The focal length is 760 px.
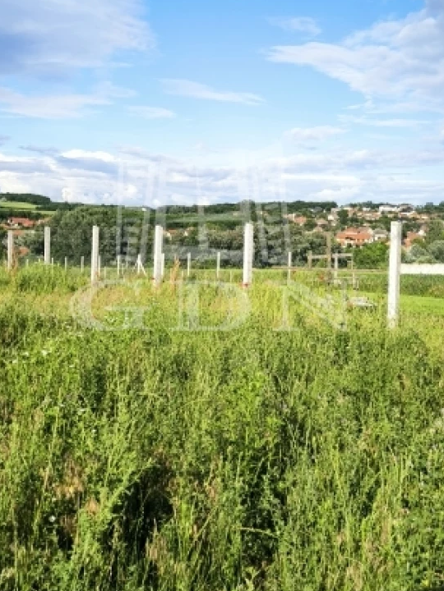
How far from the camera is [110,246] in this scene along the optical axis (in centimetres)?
2431

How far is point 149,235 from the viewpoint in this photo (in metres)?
15.5

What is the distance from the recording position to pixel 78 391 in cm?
498

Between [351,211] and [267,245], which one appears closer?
[267,245]

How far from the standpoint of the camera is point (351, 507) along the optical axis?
3.41 metres

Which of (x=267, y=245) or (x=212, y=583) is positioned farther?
(x=267, y=245)

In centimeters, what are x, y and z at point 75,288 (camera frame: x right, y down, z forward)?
(-290, -14, 1488)

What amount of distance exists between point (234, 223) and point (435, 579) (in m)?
12.4

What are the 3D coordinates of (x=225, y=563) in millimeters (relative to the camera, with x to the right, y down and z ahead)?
(14, 1059, 3039)

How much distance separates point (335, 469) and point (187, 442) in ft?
2.82

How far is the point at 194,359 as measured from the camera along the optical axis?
263 inches

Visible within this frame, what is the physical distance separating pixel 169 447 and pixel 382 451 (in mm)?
1184

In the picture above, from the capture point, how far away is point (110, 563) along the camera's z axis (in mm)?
2799

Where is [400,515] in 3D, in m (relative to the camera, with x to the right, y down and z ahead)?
(0.76, 0.94, 3.30)

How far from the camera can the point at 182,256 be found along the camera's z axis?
17454 millimetres

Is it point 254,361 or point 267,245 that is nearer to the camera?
point 254,361

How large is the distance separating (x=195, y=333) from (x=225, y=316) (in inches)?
79.4

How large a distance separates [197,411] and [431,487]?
1678mm

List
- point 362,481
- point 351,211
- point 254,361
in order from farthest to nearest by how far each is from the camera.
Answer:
point 351,211, point 254,361, point 362,481

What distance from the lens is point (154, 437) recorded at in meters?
4.42

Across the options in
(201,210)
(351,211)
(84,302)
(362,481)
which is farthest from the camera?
(351,211)

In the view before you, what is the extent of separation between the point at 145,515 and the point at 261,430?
36.6 inches

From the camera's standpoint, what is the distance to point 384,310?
12087 millimetres
